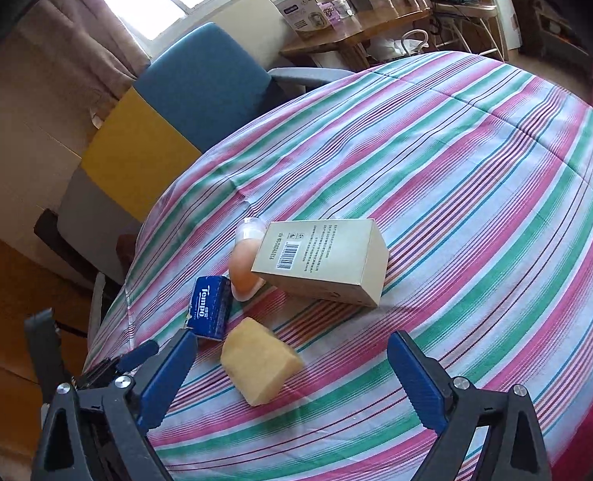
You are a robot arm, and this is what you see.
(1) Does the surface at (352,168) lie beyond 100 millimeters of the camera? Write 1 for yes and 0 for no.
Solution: 1
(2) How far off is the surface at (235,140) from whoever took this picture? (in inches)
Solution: About 15.2 inches
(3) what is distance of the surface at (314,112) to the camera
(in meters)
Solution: About 0.366 meters
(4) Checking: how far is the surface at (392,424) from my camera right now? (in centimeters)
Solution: About 12.1 centimeters
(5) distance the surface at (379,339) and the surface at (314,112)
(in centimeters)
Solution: About 35.6 centimeters
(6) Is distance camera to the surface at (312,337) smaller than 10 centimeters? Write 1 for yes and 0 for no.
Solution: 0
